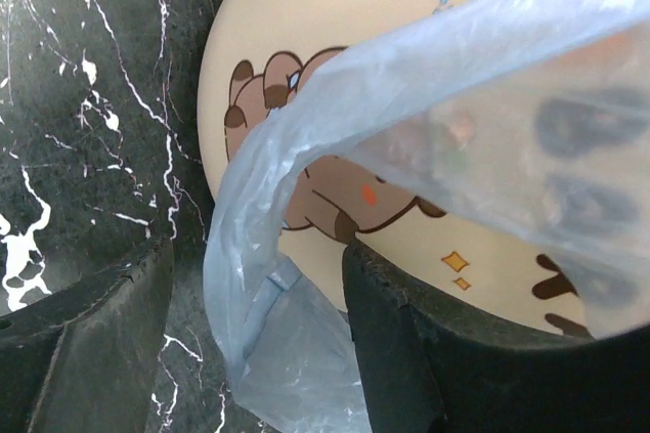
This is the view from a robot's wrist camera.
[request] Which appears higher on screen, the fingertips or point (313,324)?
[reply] The fingertips.
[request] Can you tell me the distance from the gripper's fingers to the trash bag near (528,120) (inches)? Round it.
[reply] Around 3 inches.
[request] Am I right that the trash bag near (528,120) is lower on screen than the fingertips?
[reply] No.
